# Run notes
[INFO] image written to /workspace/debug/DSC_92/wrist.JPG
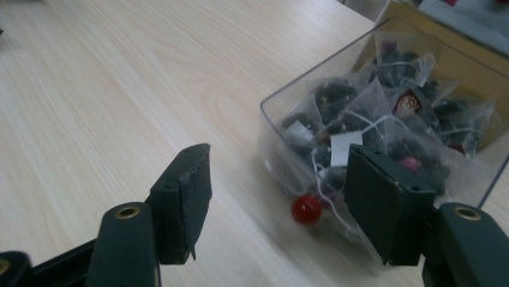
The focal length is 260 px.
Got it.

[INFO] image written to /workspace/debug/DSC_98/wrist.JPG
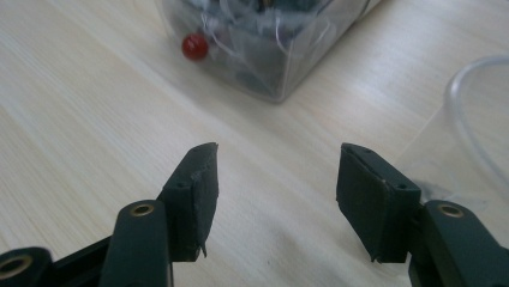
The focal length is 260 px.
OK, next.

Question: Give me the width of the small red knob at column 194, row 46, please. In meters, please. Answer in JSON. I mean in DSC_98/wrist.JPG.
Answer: {"answer_m": 0.017}

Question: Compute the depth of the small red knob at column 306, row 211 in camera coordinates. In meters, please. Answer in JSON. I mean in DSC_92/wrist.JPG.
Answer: {"answer_m": 0.143}

